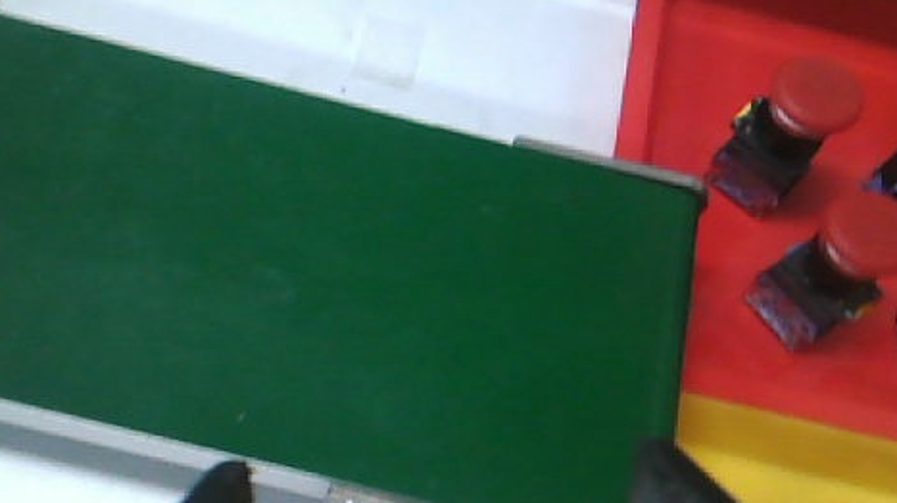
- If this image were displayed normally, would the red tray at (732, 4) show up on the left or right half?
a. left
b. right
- b. right
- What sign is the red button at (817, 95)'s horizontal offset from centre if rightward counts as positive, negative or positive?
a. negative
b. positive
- b. positive
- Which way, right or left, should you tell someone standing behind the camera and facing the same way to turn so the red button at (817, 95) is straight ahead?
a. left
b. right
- b. right
